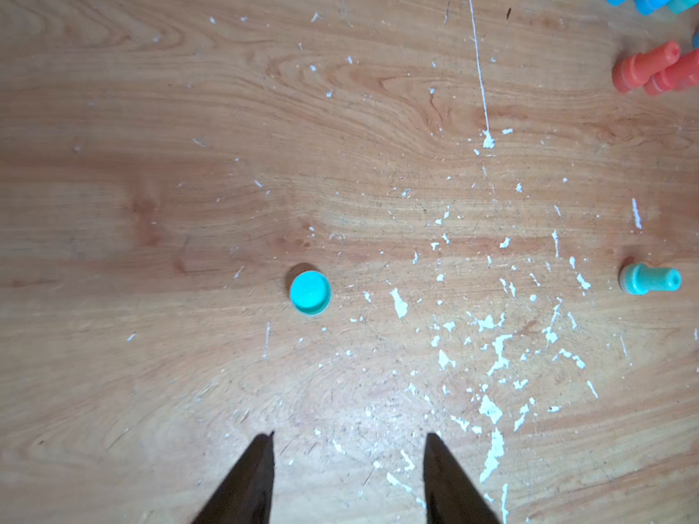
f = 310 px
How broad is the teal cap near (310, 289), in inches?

1.0 inches

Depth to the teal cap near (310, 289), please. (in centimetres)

20.1 centimetres

